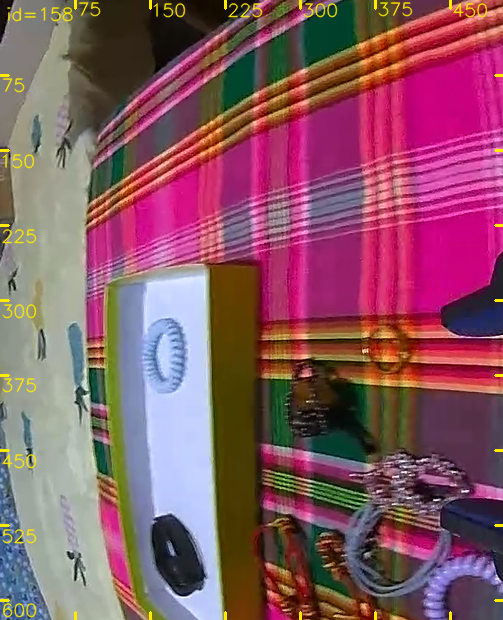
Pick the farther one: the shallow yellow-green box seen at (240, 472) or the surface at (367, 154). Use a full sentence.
Out of the shallow yellow-green box seen at (240, 472) and the surface at (367, 154), the one further from the camera is the shallow yellow-green box seen at (240, 472).

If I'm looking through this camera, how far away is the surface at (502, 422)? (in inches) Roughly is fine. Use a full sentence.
Relative to the camera, the surface at (502, 422) sits at a depth of 6 inches.

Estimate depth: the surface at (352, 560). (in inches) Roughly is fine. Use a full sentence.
The surface at (352, 560) has a depth from the camera of 8 inches.

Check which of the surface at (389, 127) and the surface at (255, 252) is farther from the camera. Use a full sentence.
For the surface at (389, 127) versus the surface at (255, 252), the deeper object is the surface at (255, 252).

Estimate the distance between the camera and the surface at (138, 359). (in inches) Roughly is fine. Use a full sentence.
The z-distance from the camera to the surface at (138, 359) is 15 inches.

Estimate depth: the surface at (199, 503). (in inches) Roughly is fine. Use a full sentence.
The surface at (199, 503) has a depth from the camera of 13 inches.

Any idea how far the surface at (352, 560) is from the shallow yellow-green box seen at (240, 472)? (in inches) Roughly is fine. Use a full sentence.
The direct distance between the surface at (352, 560) and the shallow yellow-green box seen at (240, 472) works out to 3 inches.

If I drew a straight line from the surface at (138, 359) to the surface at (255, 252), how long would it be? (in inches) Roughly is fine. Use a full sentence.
The estimated distance from the surface at (255, 252) to the surface at (138, 359) is 6 inches.

